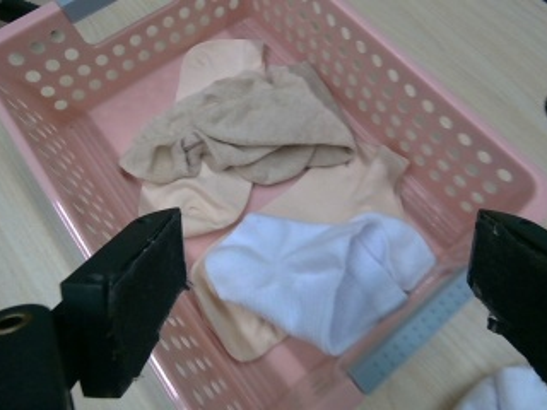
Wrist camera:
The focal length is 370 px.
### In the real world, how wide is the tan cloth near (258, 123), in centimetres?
Maybe 7.8 centimetres.

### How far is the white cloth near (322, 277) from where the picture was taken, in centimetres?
The camera is 22.5 centimetres from the white cloth near (322, 277).

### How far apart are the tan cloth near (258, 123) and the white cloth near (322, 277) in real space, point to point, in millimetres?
Roughly 121 millimetres.

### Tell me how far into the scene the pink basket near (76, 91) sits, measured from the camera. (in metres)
I'd say 0.285 metres.

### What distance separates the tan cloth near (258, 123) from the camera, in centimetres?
About 27.2 centimetres from the camera.

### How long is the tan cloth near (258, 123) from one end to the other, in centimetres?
About 16.8 centimetres, I think.

